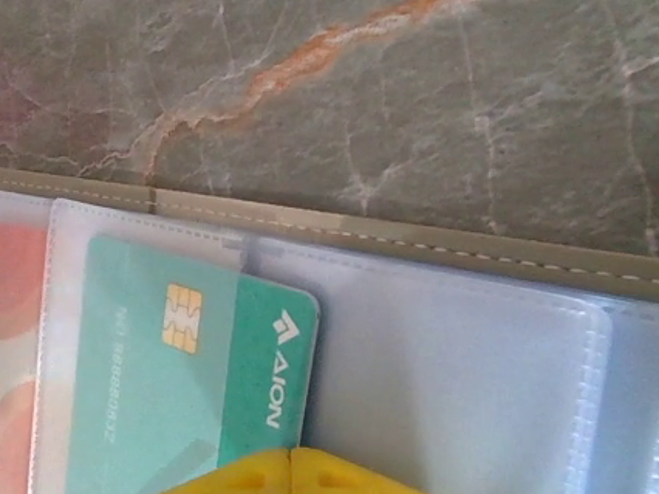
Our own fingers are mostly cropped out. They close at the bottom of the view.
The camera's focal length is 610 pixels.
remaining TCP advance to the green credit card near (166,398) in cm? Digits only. 2.0
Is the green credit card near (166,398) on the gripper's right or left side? left
